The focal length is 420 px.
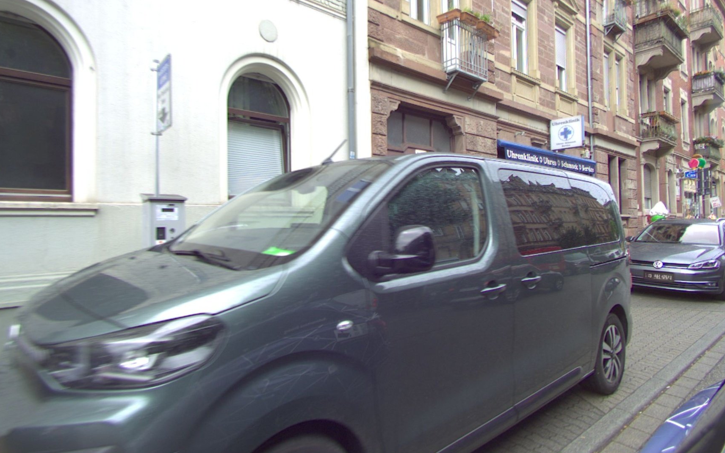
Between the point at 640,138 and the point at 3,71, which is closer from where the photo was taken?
the point at 3,71

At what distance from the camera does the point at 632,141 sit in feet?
52.0

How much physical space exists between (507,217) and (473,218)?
0.20 metres

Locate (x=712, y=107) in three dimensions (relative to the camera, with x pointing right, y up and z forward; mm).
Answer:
(20082, 6588, 24961)

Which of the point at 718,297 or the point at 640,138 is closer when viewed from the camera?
the point at 718,297

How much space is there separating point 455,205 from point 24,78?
4.74m

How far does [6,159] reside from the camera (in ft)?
21.4

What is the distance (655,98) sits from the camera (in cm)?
1873

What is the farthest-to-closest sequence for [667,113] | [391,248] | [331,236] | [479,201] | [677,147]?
[677,147] → [667,113] → [331,236] → [391,248] → [479,201]

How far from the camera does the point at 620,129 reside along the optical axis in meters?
15.1

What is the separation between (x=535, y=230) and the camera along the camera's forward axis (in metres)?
2.98

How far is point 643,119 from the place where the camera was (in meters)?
17.3

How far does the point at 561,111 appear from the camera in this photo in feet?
40.1

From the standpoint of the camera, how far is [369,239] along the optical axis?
11.3ft

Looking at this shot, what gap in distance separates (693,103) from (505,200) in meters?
27.0

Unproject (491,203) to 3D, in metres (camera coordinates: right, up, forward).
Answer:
(0.79, 0.14, 2.60)

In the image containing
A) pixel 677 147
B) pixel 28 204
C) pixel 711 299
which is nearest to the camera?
pixel 28 204

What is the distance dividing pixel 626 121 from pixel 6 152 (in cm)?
1799

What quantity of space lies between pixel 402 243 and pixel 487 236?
542 mm

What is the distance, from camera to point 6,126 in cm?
651

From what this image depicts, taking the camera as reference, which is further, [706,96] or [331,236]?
[706,96]

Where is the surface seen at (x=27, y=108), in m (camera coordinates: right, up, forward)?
(-5.63, 1.91, 6.74)

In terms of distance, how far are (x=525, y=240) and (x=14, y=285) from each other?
4.71 m
